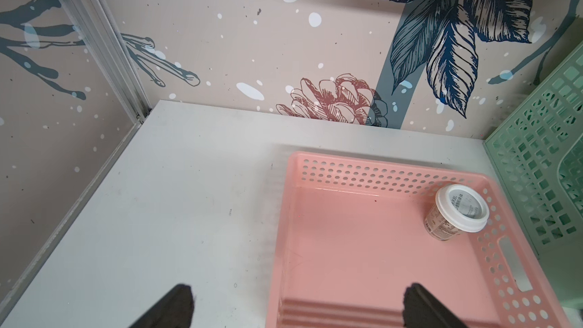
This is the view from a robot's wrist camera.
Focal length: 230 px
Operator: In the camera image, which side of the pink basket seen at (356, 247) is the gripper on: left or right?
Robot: Left
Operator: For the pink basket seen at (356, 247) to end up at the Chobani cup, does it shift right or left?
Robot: Right
